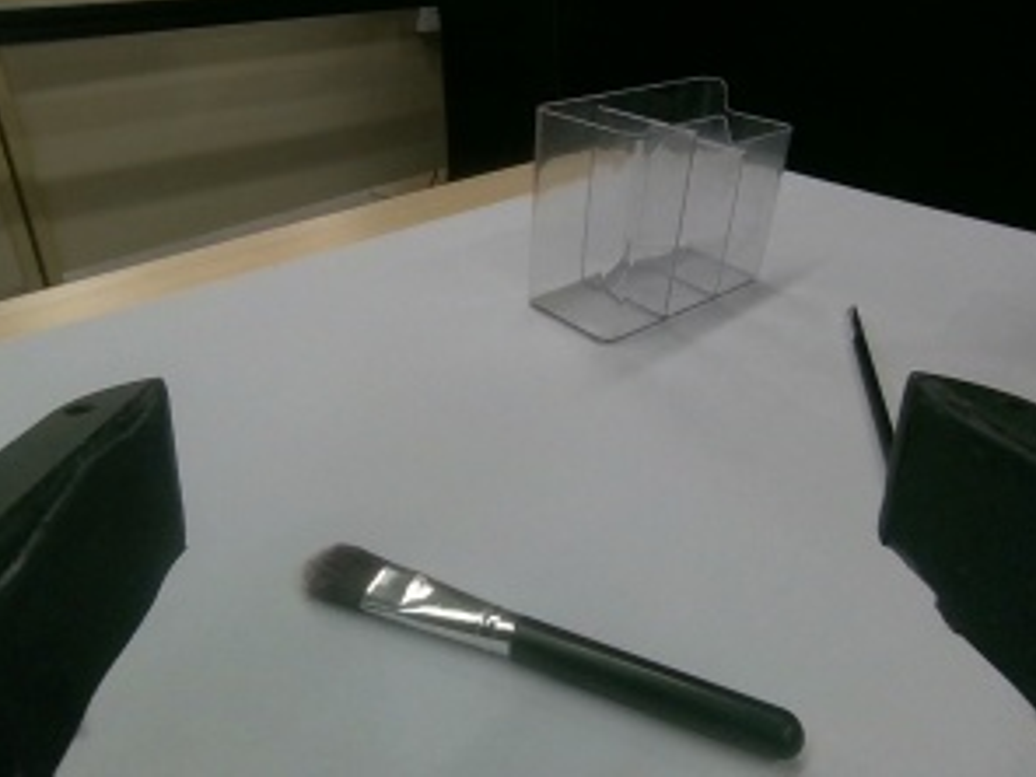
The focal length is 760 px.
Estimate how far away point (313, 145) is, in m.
1.669
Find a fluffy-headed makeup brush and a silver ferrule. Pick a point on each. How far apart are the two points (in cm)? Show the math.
Fluffy-headed makeup brush: at (355, 579), depth ≈ 22.6 cm
Silver ferrule: at (407, 596), depth ≈ 22.2 cm
Offset across the image ≈ 1.6 cm
Depth offset = 22.6 - 22.2 = 0.4 cm
Distance = √(offset across the image² + depth offset²) = √(1.6² + 0.4²) = 1.6 cm
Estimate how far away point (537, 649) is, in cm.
20.2
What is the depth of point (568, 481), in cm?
27.3
